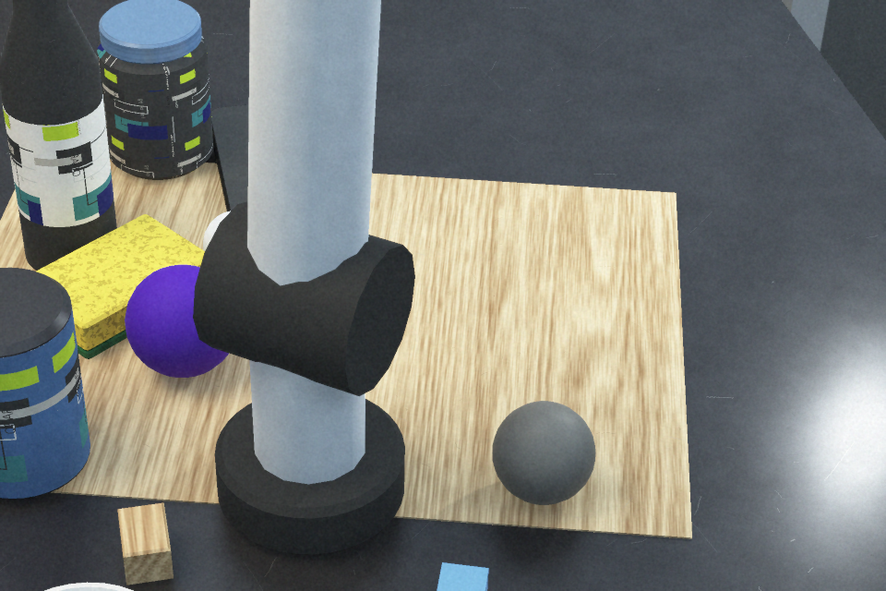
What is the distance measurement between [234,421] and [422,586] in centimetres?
14.0

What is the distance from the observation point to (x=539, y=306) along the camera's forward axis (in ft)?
3.673

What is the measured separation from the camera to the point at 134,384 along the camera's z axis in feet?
3.449

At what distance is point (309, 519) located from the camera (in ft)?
3.038

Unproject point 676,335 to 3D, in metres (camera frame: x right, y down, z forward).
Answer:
(0.144, 0.025, 1.100)

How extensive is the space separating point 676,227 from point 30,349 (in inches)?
18.41

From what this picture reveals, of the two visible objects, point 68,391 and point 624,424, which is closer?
point 68,391

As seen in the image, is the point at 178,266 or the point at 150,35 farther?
the point at 150,35

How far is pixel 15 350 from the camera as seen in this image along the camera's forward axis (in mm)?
908

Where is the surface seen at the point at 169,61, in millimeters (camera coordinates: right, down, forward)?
(-179, -153, 1162)

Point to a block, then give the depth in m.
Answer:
(145, 544), 0.920 m

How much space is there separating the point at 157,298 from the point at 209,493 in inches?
4.67

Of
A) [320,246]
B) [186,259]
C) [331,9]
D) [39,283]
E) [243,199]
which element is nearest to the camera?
[331,9]

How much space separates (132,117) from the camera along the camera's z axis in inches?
46.51

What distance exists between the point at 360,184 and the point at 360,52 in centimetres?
7.0

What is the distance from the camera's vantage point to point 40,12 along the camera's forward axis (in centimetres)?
102.8

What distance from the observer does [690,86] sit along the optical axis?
1.334m

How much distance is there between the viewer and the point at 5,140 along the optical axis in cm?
125.3
